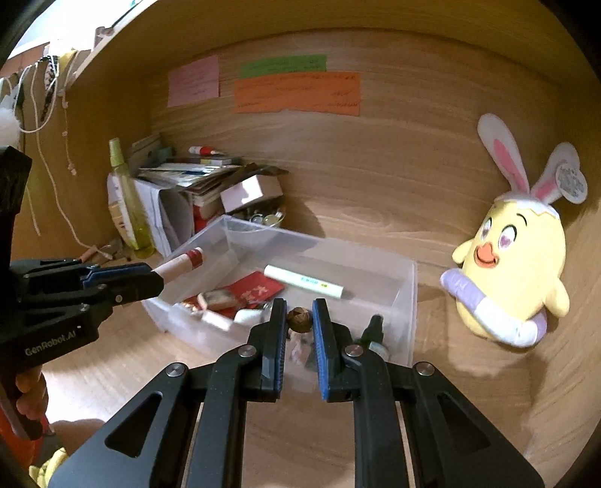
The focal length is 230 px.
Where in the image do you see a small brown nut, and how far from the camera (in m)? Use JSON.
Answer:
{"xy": [299, 320], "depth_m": 0.113}

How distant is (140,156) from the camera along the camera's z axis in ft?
1.188

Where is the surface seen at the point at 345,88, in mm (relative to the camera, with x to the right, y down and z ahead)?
(68, -221, 256)

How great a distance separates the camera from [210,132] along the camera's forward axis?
37.5cm

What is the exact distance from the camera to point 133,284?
12.4 cm

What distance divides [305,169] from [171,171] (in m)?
0.220

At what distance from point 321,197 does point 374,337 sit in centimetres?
23.6

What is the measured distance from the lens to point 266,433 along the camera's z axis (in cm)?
15.5

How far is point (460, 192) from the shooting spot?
10.37 inches

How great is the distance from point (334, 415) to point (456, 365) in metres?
0.152

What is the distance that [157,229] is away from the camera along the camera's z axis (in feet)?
1.036

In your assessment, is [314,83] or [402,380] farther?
[314,83]

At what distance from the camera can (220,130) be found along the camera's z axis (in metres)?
0.366

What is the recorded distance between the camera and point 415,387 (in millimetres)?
60

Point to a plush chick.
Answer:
(515, 262)

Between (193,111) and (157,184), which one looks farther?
(193,111)

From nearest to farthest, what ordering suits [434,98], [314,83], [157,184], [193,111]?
[434,98]
[314,83]
[157,184]
[193,111]

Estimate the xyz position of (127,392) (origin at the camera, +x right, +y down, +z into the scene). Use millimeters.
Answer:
(-184, 156, 164)

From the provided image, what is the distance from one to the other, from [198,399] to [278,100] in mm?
368
